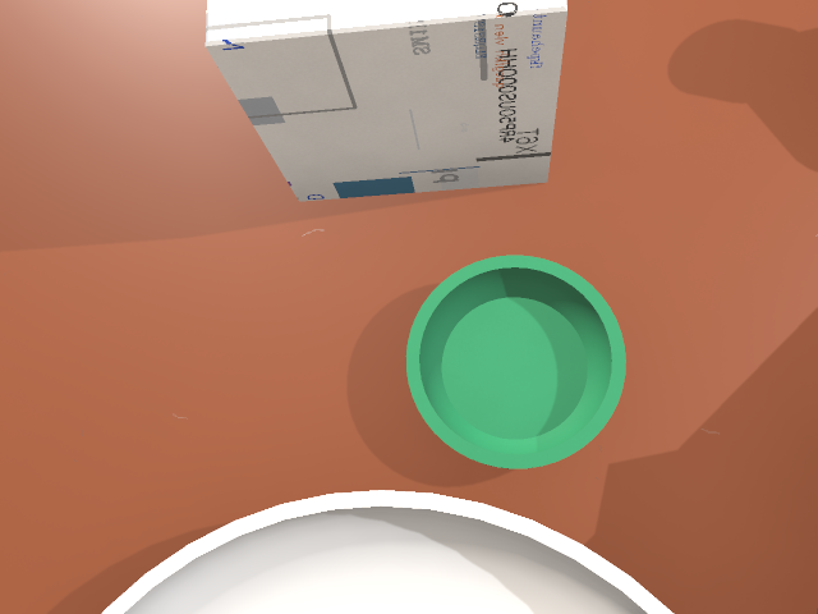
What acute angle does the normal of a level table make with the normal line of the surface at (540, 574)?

33°

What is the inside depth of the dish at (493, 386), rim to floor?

0.5 in

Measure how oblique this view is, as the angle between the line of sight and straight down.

17°

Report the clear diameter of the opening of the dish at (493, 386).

2.3 in

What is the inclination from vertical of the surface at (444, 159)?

0°

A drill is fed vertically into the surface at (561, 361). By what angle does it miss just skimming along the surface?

90°

